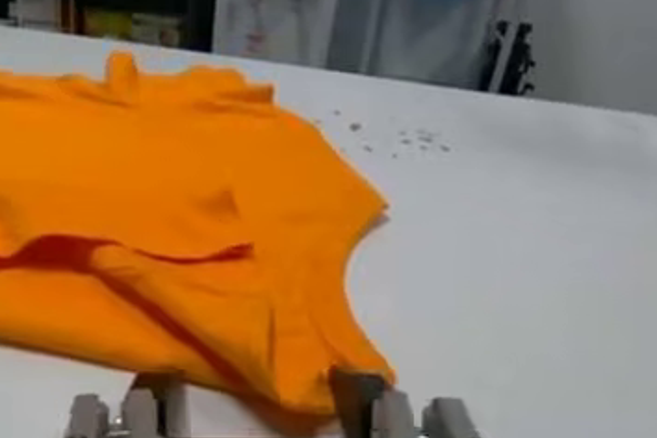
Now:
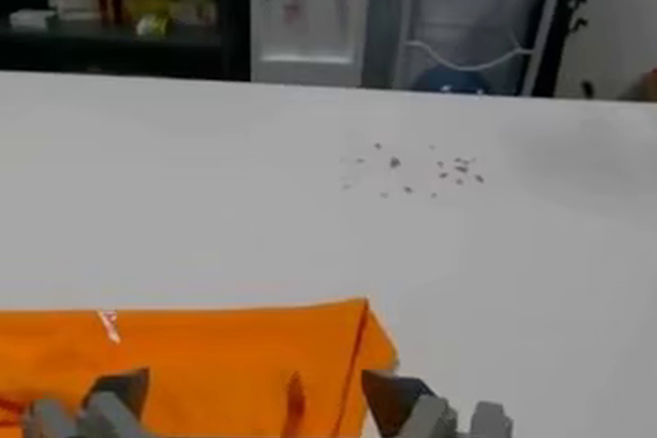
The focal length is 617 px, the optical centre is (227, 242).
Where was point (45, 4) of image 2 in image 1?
[5, 13]
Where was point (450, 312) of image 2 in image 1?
[414, 255]
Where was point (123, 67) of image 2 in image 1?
hidden
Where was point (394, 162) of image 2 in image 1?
[354, 126]
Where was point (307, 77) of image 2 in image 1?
hidden
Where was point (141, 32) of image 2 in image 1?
hidden
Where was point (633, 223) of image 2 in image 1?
[605, 198]
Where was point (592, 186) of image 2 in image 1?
[561, 166]
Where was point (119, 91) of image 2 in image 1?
[65, 45]
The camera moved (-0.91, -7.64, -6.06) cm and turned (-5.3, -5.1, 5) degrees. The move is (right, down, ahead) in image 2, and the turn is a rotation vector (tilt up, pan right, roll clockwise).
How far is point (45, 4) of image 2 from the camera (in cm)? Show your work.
In image 1: (5, 13)
Lens distortion: small
Without the rotation = (5, 13) rotated by (5.3, 5.1, -5) degrees = (37, -28)
Shift in y = -28 - 4 = -32 px
Pixels from centre = -28 - 242 = -270 px
Depth = (focal length * move down - pixels from centre * move ahead) / shift = (617 * (-7.64) - (-270) * (-6.06)) / (-32) = (-4713.88 - 1636.2) / (-32) = -6350.08 / (-32) = 198.4 cm
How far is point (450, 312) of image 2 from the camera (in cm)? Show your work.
In image 1: (414, 255)
Lens distortion: small
Without the rotation = (414, 255) rotated by (5.3, 5.1, -5) degrees = (474, 178)
Shift in y = 178 - 312 = -134 px
Pixels from centre = 178 - 242 = -64 px
Depth = (focal length * move down - pixels from centre * move ahead) / shift = (617 * (-7.64) - (-64) * (-6.06)) / (-134) = (-4713.88 - 387.84) / (-134) = -5101.72 / (-134) = 38.1 cm
